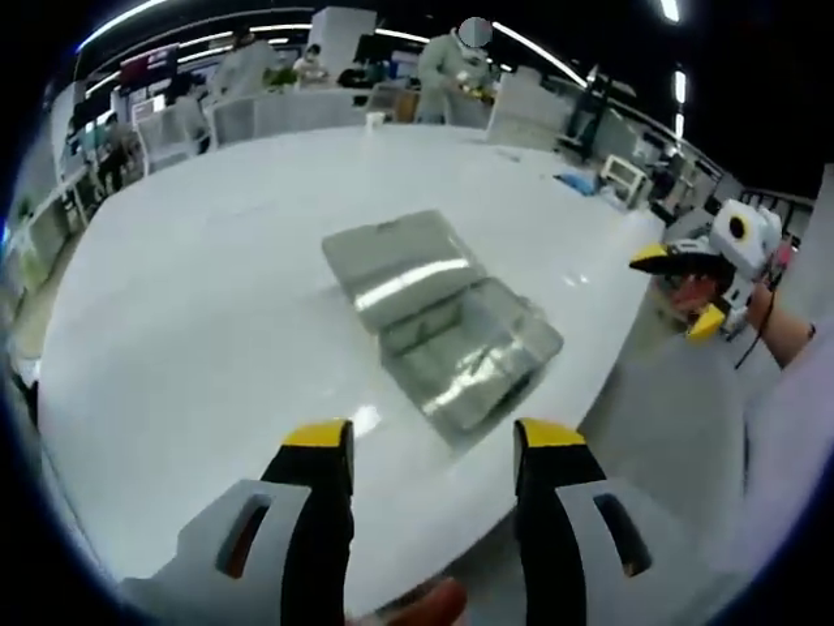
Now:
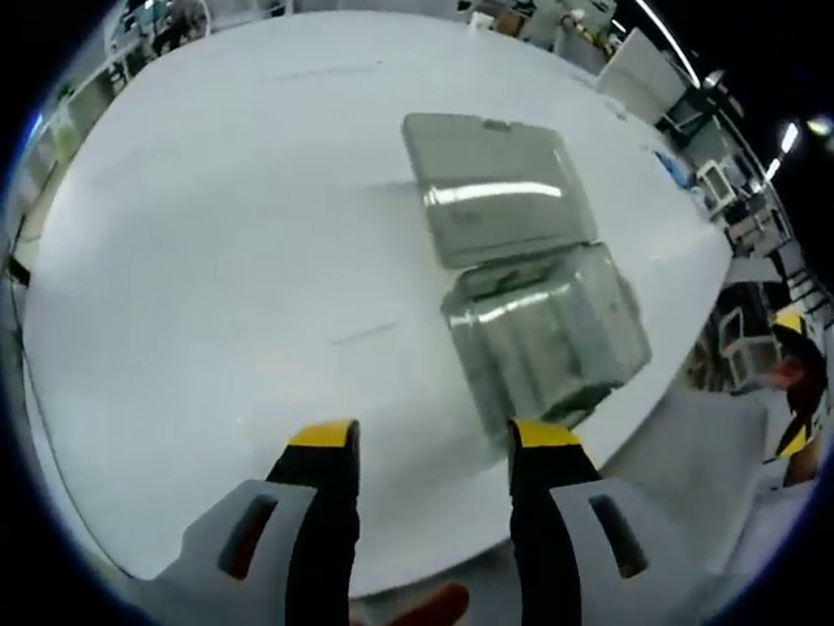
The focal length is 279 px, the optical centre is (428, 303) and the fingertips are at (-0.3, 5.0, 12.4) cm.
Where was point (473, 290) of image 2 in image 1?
[398, 344]
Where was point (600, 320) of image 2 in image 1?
[509, 333]
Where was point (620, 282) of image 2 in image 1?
[517, 299]
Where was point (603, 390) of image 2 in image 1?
[523, 381]
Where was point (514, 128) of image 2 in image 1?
[401, 221]
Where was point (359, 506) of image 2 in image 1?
[352, 507]
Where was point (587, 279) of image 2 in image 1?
[488, 308]
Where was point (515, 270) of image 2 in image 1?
[425, 319]
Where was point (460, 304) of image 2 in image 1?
[394, 358]
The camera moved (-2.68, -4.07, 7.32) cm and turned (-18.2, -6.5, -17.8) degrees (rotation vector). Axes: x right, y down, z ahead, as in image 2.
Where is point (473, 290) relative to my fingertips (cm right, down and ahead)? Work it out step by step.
Match in image 1: (398, 344)
Lens distortion: small
Corrected for the turn = (398, 344) rotated by (18.2, 6.5, 17.8) degrees = (432, 250)
Shift in x = 432 − 473 = -41 px
Pixels from centre = 432 − 428 = 4 px
Depth = (focal length × move right − pixels from centre × move ahead) ÷ shift = (279 × (-2.68) − 4 × 7.32) ÷ (-41) = (-747.72 − 29.28) ÷ (-41) = -777 ÷ (-41) = 19.0 cm
Right of the camera = (x − centre x) × depth ÷ focal length = (473 − 428) × 19.0 ÷ 279 = 3.1 cm
Down from the camera = (y − centre y) × depth ÷ focal length = (290 − 303) × 19.0 ÷ 279 = -0.9 cm
From the fingertips = (right, down, depth) − fingertips = (3.1, -0.9, 19.0) − (-0.3, 5.0, 12.4) = (3.4, -5.9, 6.6) cm
Between the fingers? no
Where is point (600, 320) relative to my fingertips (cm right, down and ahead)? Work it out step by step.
Match in image 1: (509, 333)
Lens distortion: too large to triangulate
Depth ≈ 18.6 cm
Right of the camera ≈ 13.3 cm
Down from the camera ≈ 1.3 cm
From the fingertips = (right, down, depth) − fingertips = (13.3, 1.3, 18.6) − (-0.3, 5.0, 12.4) = (13.6, -3.7, 6.2) cm
Between the fingers? no
